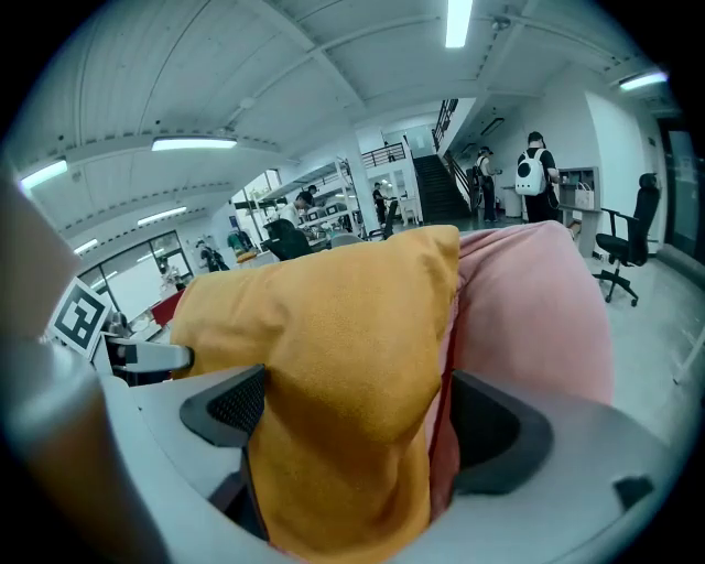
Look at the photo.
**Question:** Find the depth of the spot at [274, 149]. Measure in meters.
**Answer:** About 2.506 meters.

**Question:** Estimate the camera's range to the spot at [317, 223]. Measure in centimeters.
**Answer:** Roughly 278.4 centimeters.

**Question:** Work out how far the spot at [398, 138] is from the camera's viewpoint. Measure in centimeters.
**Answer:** It's about 573.1 centimeters away.

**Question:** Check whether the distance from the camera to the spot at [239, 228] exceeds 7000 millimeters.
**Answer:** No

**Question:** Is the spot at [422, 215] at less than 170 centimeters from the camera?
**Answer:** No

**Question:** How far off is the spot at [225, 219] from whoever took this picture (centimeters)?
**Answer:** The camera is 447.4 centimeters from the spot at [225, 219].

